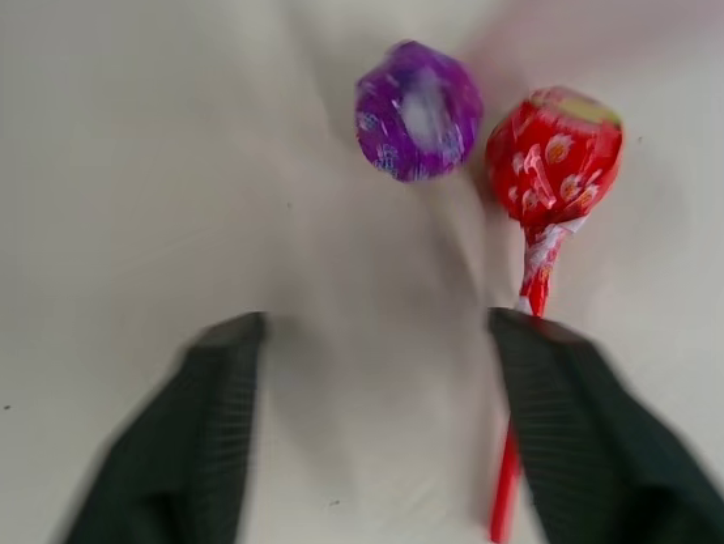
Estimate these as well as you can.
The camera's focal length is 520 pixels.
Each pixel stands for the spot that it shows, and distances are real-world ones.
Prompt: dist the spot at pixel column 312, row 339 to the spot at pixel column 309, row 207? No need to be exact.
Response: 3 cm.

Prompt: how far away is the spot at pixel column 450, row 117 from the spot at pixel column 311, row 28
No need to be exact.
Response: 4 cm.

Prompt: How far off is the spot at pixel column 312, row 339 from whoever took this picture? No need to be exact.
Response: 11 cm.

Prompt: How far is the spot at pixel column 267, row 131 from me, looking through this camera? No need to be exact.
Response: 11 cm.

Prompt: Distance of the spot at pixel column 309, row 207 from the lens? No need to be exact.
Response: 11 cm.

